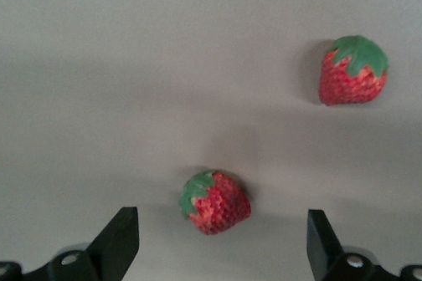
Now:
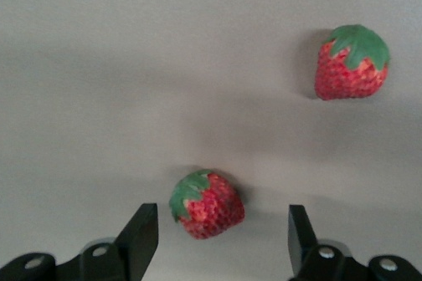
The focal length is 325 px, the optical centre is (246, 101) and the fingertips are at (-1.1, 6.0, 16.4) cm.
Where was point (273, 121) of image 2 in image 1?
[279, 125]
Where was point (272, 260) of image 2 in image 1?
[280, 256]
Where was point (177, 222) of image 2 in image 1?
[186, 219]
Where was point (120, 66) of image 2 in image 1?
[137, 73]
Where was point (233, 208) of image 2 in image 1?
[238, 203]
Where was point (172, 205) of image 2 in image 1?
[181, 203]
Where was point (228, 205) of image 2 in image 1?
[232, 200]
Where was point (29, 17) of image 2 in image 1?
[56, 28]
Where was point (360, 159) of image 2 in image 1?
[362, 161]
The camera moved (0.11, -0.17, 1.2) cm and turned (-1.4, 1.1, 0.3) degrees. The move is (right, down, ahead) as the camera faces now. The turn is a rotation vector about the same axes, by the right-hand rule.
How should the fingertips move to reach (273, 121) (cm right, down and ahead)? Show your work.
Match in image 1: (279, 125)
Lens distortion: small
Corrected for the turn = (279, 125) rotated by (1.4, -1.1, -0.3) degrees = (273, 117)
Disparity in y = 117 − 121 = -4 px, too small to triangulate
Depth ≈ 16.5 cm
Right of the camera = (x − centre x) × depth ÷ focal length = (273 − 246) × 16.5 ÷ 325 = 1.4 cm
Down from the camera = (y − centre y) × depth ÷ focal length = (121 − 101) × 16.5 ÷ 325 = 1.0 cm
From the fingertips = (right, down, depth) − fingertips = (1.4, 1.0, 16.5) − (-1.1, 6.0, 16.4) = (2.5, -5.0, 0.1) cm
Would the fingertips close on that exact spot? no
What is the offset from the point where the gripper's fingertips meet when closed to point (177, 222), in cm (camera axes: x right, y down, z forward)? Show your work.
Match in image 1: (186, 219)
Lens distortion: small
Corrected for the turn = (186, 219) rotated by (1.4, -1.1, -0.3) degrees = (181, 211)
Disparity in y = 211 − 222 = -11 px
Pixels from centre = 211 − 101 = 110 px
Depth = (focal length × move down − pixels from centre × move ahead) ÷ disparity = (325 × (-0.17) − 110 × 1.2) ÷ (-11) = (-55.25 − 132) ÷ (-11) = -187.25 ÷ (-11) = 17.0 cm
Right of the camera = (x − centre x) × depth ÷ focal length = (177 − 246) × 17.0 ÷ 325 = -3.6 cm
Down from the camera = (y − centre y) × depth ÷ focal length = (222 − 101) × 17.0 ÷ 325 = 6.3 cm
From the fingertips = (right, down, depth) − fingertips = (-3.6, 6.3, 17.0) − (-1.1, 6.0, 16.4) = (-2.5, 0.3, 0.6) cm
Would the fingertips close on that exact spot? maybe
